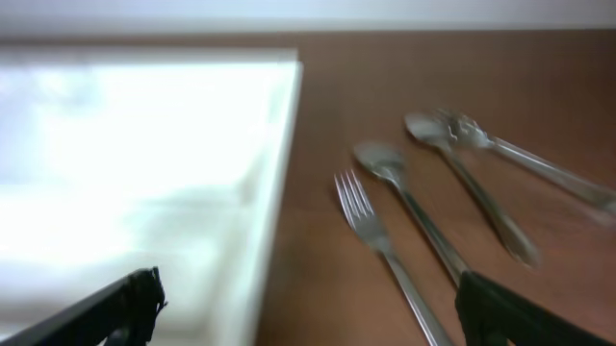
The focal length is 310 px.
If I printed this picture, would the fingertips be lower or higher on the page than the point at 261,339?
higher
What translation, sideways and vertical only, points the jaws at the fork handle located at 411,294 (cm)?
right by 7.8 and down by 10.8
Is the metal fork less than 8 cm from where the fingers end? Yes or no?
no
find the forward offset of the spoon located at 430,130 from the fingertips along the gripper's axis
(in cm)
27.6
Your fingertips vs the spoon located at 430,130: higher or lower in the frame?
lower
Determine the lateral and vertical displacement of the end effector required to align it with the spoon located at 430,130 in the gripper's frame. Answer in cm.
right by 14.3 and down by 3.4
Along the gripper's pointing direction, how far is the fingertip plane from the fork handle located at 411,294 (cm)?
10.1
